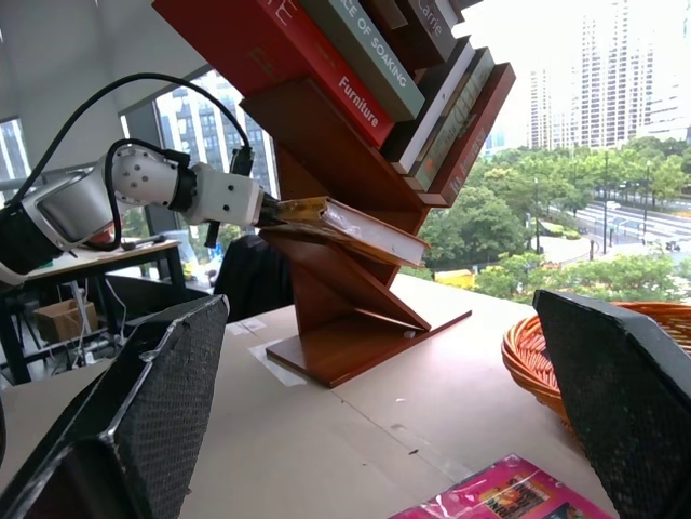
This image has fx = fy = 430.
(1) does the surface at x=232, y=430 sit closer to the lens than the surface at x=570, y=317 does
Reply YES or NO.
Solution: NO.
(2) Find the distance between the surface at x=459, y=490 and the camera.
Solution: Estimated at 11.9 inches.
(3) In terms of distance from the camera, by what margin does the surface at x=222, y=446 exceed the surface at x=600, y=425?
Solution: Just about 14.0 inches.
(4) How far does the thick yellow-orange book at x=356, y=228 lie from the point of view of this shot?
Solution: The camera is 16.6 inches from the thick yellow-orange book at x=356, y=228.
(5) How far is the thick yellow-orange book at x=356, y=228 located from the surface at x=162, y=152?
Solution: Estimated: 8.2 inches.
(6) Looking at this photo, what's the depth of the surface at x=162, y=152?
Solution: Somewhere near 16.6 inches.
